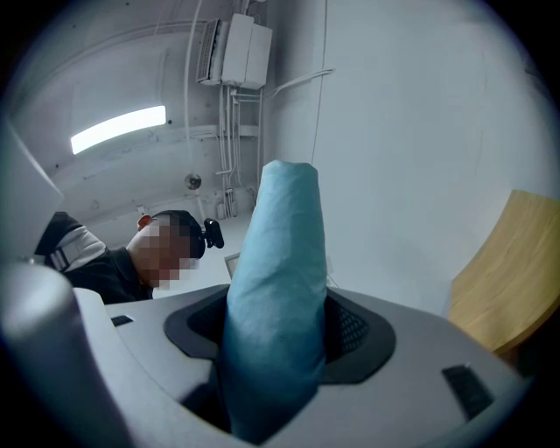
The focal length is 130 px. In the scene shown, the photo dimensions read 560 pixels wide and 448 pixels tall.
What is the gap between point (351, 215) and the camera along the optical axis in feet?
3.298

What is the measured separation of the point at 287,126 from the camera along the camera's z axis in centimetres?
133.5

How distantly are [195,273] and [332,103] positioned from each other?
78.97 inches

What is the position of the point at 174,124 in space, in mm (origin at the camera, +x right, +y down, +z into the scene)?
(-1398, -1289, 1228)

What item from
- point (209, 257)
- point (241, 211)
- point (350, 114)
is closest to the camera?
point (350, 114)

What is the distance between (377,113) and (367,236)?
0.873 meters

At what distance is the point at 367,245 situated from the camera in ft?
3.047

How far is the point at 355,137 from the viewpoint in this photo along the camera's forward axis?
0.780 metres

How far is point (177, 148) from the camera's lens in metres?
1.356

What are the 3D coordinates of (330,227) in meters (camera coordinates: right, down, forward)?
(0.478, 0.055, 1.226)

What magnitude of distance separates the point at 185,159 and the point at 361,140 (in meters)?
2.031

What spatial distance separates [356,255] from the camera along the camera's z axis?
1.031 meters

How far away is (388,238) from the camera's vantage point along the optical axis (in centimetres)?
76.7

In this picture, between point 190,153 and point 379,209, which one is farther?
point 190,153

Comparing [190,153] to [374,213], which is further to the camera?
[190,153]

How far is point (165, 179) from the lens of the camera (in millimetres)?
1473

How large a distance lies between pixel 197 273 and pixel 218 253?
33.2cm
